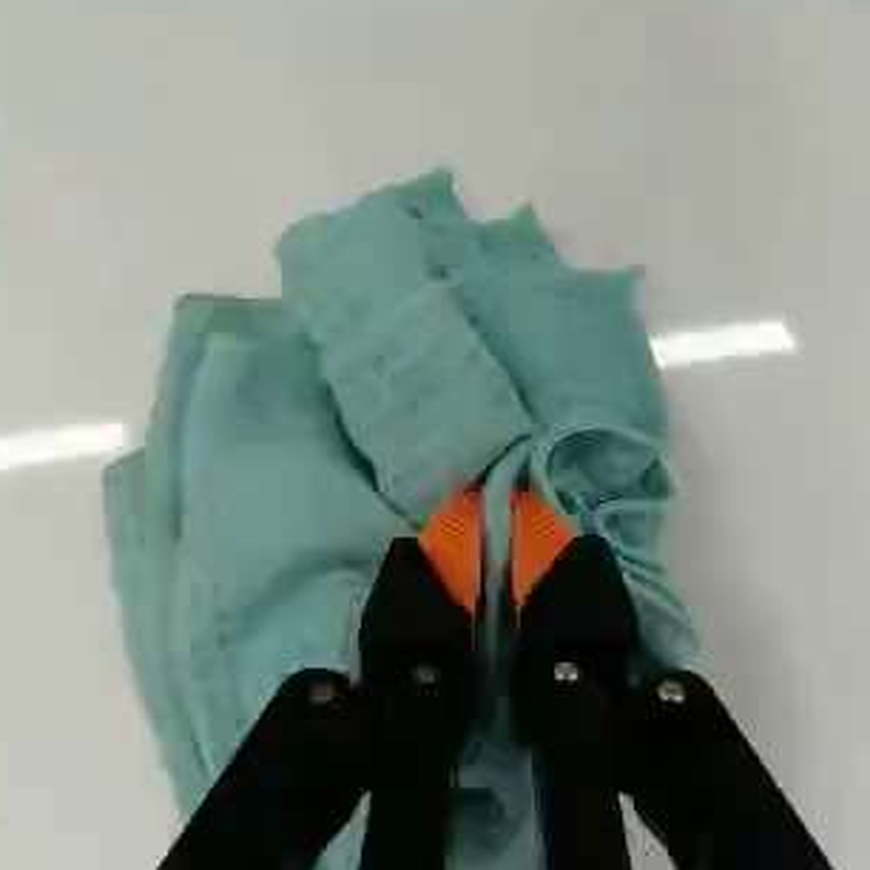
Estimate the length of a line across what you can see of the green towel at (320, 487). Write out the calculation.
Physical span ≈ 17.5 cm
Edges: (113, 548), (661, 388)
Span in pixels = √((661 − 113)² + (548 − 388)²) = 571 px
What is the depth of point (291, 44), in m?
0.295
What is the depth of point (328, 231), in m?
0.210
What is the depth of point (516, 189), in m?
0.266
